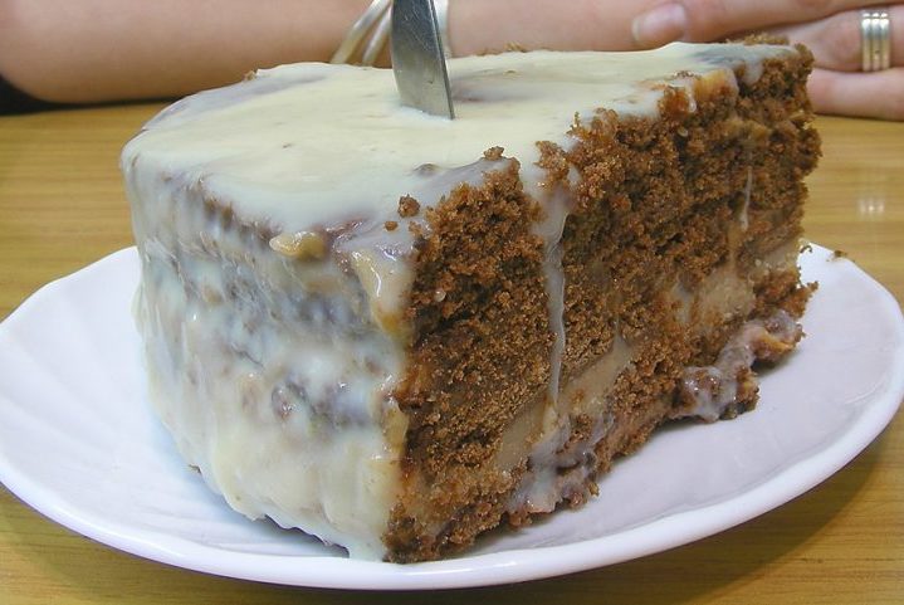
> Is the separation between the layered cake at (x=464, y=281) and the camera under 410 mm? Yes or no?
yes
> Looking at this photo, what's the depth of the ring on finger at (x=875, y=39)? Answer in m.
0.490 m
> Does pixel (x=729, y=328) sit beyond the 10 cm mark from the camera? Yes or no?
yes
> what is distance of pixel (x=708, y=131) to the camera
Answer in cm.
28.0 cm
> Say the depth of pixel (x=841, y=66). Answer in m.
0.503 m
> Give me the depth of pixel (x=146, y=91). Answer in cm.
57.4 cm
